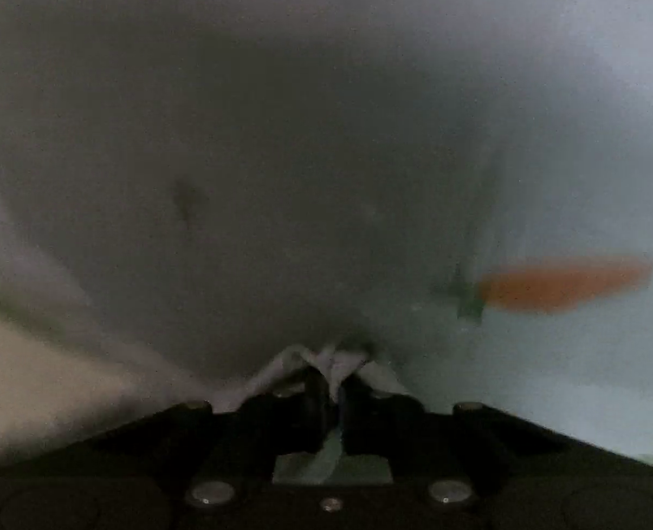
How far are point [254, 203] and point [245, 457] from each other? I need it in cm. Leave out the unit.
7.8
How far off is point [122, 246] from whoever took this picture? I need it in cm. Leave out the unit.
15.6
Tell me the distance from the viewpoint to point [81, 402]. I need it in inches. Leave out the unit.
8.4
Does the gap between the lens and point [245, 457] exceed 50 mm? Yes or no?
Yes
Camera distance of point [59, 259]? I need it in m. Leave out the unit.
0.180
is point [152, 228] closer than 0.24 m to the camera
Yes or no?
Yes
